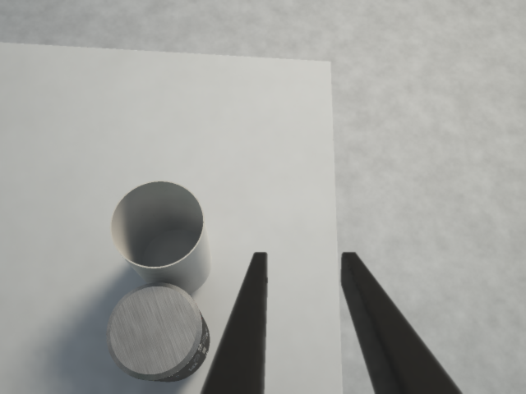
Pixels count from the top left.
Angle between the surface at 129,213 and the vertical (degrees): 0
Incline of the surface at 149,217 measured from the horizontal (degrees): 90
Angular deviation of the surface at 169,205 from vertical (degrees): 0
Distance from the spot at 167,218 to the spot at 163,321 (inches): 5.2
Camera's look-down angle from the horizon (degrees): 67
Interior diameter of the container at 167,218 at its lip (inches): 2.9
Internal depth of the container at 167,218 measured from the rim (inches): 4.8
